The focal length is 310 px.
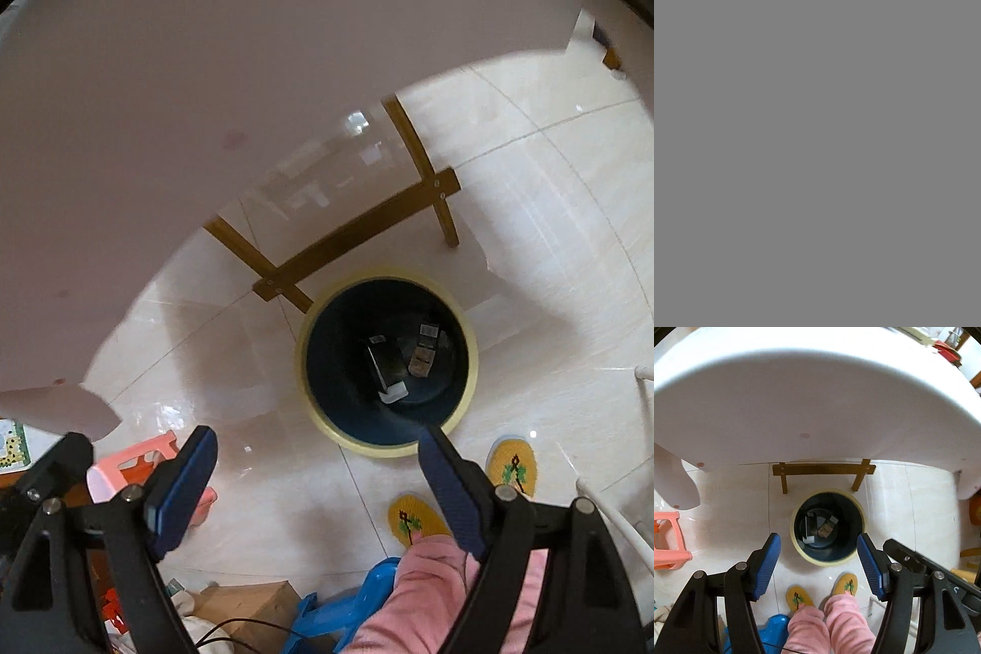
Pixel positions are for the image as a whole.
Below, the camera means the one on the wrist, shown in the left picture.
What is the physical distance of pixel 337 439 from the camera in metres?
0.383

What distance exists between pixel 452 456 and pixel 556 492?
2.027ft

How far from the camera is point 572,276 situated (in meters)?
0.459

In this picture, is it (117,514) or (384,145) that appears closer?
(117,514)

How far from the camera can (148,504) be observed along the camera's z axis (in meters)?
0.063

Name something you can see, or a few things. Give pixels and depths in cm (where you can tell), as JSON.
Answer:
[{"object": "silver box", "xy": [384, 375], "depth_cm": 57.3}, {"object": "small brown carton", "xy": [423, 358], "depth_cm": 55.0}, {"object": "white rack", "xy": [637, 542]}]

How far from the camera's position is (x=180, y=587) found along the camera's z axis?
2.812 ft

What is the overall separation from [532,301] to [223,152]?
579 millimetres

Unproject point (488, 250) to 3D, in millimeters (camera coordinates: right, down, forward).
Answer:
(317, -153, 536)

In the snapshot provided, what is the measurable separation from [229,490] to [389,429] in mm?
574

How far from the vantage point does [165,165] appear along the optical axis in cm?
10.7

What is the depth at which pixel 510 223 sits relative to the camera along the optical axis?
0.519 m

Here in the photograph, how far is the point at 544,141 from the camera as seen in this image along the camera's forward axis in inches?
18.82

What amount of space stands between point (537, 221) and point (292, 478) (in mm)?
800

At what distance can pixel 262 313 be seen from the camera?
74.5 cm

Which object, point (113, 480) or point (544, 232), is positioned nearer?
point (544, 232)

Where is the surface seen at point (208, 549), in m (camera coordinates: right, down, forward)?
(-0.403, 0.759, 0.796)

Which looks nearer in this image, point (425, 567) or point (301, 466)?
point (425, 567)
